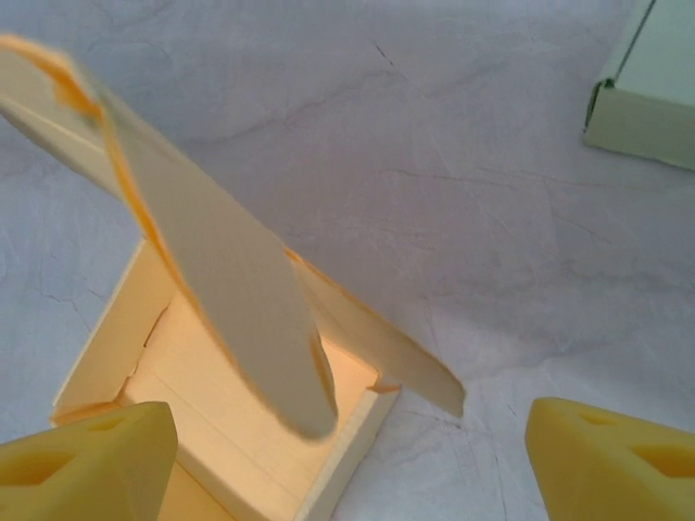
quick check: the surface at x=67, y=497 or the surface at x=57, y=219 closer to cam?
surface at x=67, y=497
Between the surface at x=194, y=148 and the surface at x=364, y=372, which is at greater depth?
surface at x=194, y=148
quick check: the surface at x=34, y=469 or the surface at x=492, y=18 closer to cam?
surface at x=34, y=469
If I'm looking through this camera, how far away is the surface at x=599, y=83? Measure in cm. Number only.
15.5
Between the surface at x=34, y=469 and the surface at x=194, y=148, how far is it? Measure in cm. Number only.
23.9
